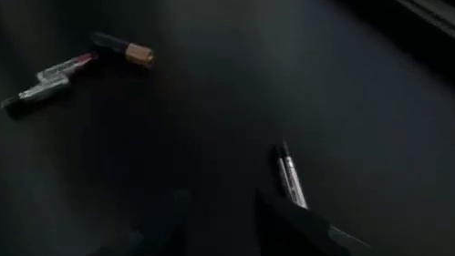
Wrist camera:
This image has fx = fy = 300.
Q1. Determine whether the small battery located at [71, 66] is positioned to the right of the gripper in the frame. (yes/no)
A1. No.

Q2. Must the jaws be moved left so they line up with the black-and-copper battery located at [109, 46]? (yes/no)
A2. Yes.

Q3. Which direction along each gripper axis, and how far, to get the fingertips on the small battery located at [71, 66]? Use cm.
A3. 9.5 centimetres left, 3.7 centimetres up, 12.0 centimetres forward.

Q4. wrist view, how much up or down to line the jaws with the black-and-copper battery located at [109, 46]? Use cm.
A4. 5.0 centimetres up.

